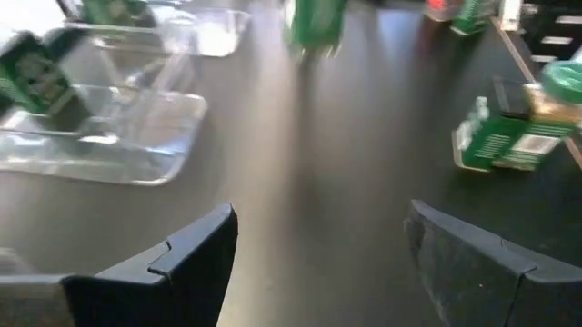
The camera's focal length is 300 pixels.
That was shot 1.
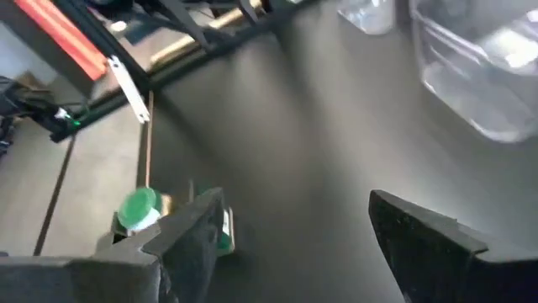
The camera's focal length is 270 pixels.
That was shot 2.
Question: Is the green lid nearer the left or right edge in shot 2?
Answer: Left

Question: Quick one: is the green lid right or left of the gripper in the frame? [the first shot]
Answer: Right

